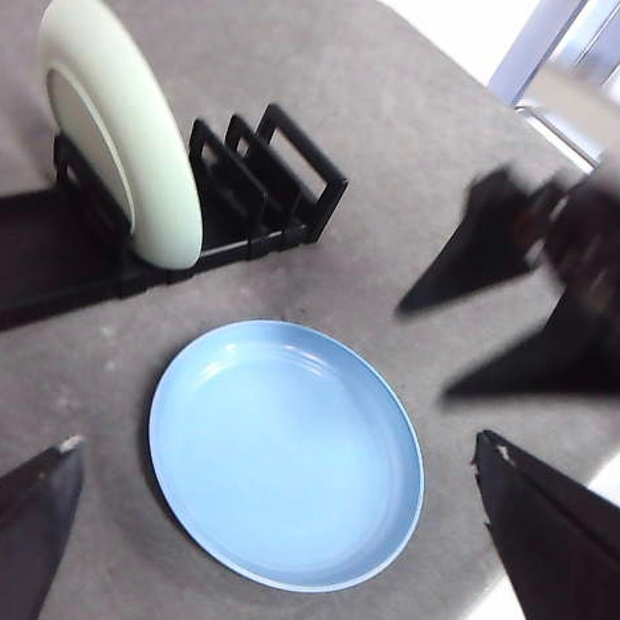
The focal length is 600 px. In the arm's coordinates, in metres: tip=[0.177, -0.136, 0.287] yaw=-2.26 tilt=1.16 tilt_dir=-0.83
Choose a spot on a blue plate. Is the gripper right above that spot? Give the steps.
Blue plate: at (285, 518)
Going straight down, the gripper lands: below the image
Error right in the image: about 0.083 m
Error up in the image: about 0.116 m
Image right, in the arm's axes = (cos(yaw), sin(yaw)) = (cos(-2.26), sin(-2.26)) = (-0.636, -0.772)
Image up, in the arm's axes = (-sin(yaw), cos(yaw)) = (0.772, -0.636)
Move = error right * image right + error up * image up = 0.083 * (-0.636, -0.772) + 0.116 * (0.772, -0.636) = (0.037, -0.138) m
Target = tip + move = (0.177, -0.136) + (0.037, -0.138) = (0.214, -0.274) m
Length of the move = sqrt(0.037^2 + (-0.138)^2) = 0.143 m
Lined up (within 0.02 m)? 0.143 >= 0.02, so no
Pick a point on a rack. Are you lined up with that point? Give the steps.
Rack: at (5, 253)
Going straight down, the gripper lands: below the image
Error right in the image: about -0.144 m
Error up in the image: about 0.286 m
Image right, in the arm's axes = (cos(yaw), sin(yaw)) = (cos(-2.26), sin(-2.26)) = (-0.636, -0.772)
Image up, in the arm's axes = (-sin(yaw), cos(yaw)) = (0.772, -0.636)
Move = error right * image right + error up * image up = -0.144 * (-0.636, -0.772) + 0.286 * (0.772, -0.636) = (0.312, -0.071) m
Target = tip + move = (0.177, -0.136) + (0.312, -0.071) = (0.489, -0.207) m
Length of the move = sqrt(0.312^2 + (-0.071)^2) = 0.320 m
Lined up (within 0.02 m)? 0.320 >= 0.02, so no
